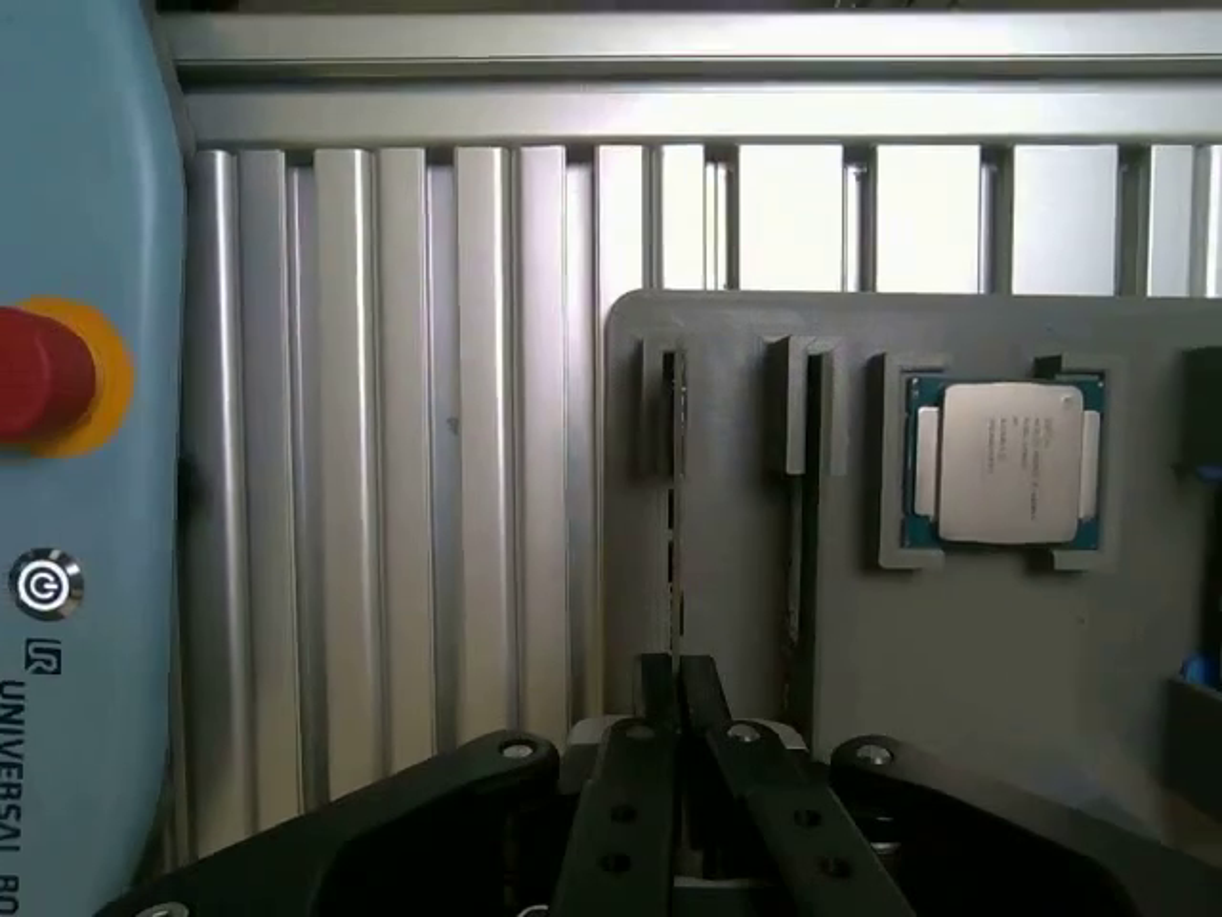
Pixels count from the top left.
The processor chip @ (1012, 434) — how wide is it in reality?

3.8 cm.

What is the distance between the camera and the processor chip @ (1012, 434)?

19.6 cm.

